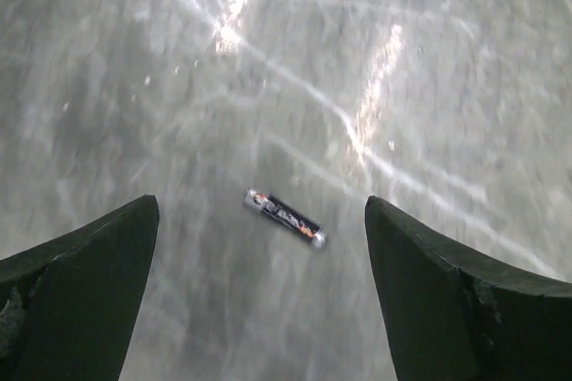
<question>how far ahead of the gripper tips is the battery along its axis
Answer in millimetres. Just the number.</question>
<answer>29</answer>
